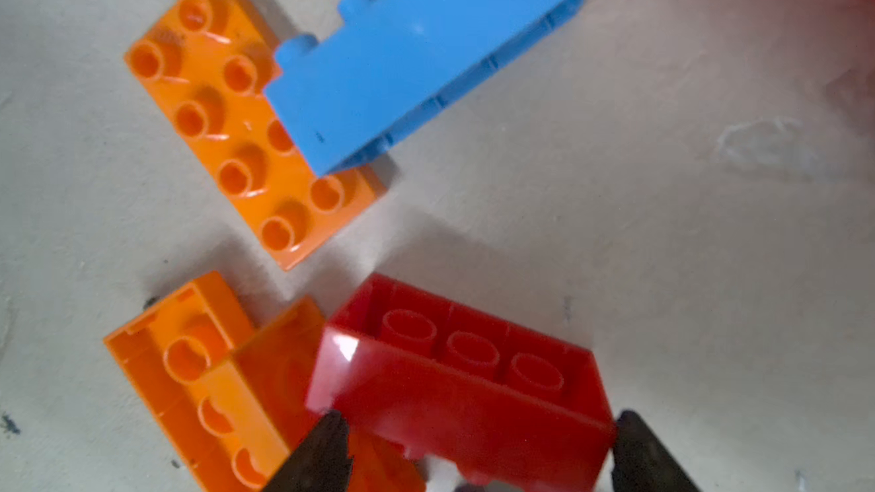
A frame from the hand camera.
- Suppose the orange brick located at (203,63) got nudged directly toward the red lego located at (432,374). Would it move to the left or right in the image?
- Right.
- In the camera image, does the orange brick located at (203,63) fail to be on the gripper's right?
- Yes.
